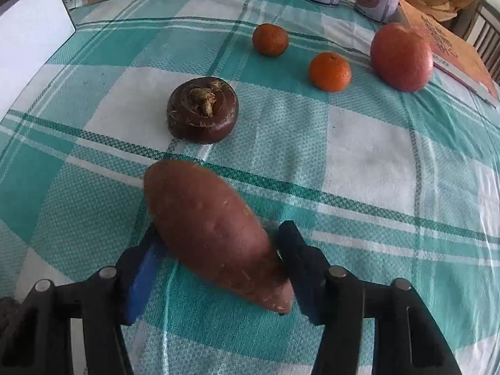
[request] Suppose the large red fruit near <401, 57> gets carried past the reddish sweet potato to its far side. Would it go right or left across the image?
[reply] left
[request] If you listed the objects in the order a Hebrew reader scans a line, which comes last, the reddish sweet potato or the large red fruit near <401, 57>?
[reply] the reddish sweet potato
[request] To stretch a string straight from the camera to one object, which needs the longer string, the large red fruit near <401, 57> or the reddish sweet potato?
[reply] the large red fruit
